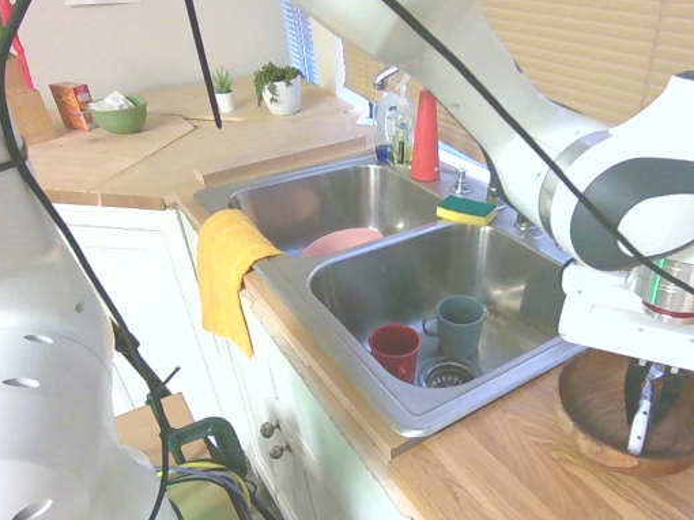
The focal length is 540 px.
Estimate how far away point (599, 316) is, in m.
0.512
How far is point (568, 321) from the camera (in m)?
0.532
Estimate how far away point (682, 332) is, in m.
0.480
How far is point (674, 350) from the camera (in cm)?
49.3
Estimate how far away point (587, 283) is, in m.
0.501
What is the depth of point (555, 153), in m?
0.398
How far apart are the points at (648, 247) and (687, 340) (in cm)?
15.3
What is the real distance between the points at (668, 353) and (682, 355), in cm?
1.2
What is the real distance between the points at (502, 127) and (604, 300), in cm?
18.6
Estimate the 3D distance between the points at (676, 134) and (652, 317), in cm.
18.3
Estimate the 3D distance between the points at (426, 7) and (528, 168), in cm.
18.1
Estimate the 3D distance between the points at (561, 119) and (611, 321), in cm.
19.4
